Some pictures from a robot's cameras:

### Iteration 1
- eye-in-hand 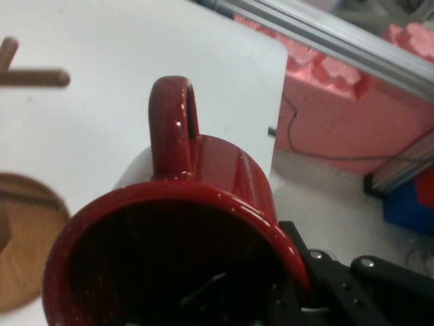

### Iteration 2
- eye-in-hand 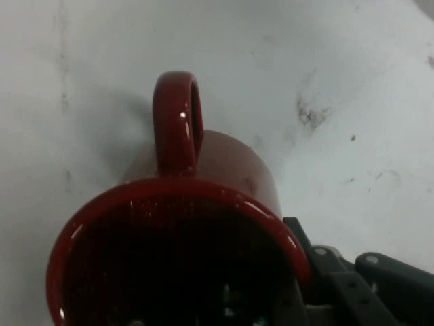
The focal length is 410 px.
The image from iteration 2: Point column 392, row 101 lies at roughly 24.0 centimeters from the camera.
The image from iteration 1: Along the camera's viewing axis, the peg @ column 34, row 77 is 18.2 centimeters out.
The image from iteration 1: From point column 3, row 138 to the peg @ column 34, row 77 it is 33.6 centimeters.
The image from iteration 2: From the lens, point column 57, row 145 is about 25.0 centimeters away.
